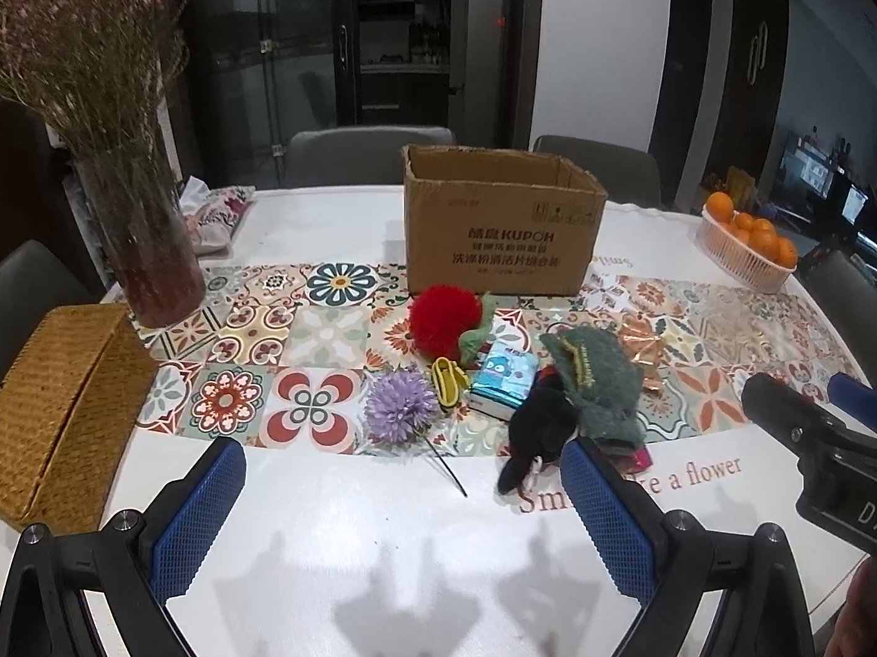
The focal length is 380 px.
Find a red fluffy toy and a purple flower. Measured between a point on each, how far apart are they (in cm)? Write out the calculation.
Red fluffy toy: pixel (445, 319), depth ≈ 35.7 cm
Purple flower: pixel (401, 403), depth ≈ 29.5 cm
Gap across the image ≈ 7.9 cm
Depth gap = 35.7 - 29.5 = 6.2 cm
Straight-line distance = √(gap across the image² + depth gap²) = √(7.9² + 6.2²) = 10.0 cm
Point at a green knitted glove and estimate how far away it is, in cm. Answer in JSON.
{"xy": [594, 382], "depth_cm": 27.8}
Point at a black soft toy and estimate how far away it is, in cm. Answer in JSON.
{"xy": [538, 425], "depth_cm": 27.3}
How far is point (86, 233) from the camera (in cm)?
140.0
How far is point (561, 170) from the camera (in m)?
0.48
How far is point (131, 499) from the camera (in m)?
0.27
